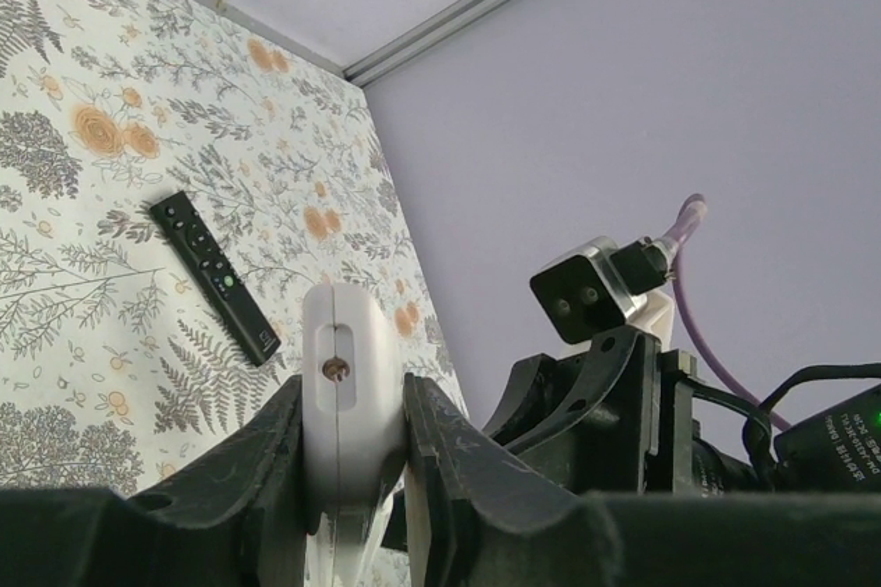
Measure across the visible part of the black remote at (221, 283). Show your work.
Actual size ≈ 15.1 cm
Edge pixels: (164, 199), (271, 357)
Size in the image = √((271 - 164)² + (357 - 199)²) = 191 px
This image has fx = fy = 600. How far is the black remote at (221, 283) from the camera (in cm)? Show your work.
Depth = focal length × actual size / size in the image = 600 × 15.1 / 191 = 47.4 cm
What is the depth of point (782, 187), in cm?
68.0
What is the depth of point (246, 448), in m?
0.095
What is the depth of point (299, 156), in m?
0.675
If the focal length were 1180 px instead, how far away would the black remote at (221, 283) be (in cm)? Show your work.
Depth = focal length × actual size / size in the image = 1180 × 15.1 / 191 = 93.3 cm
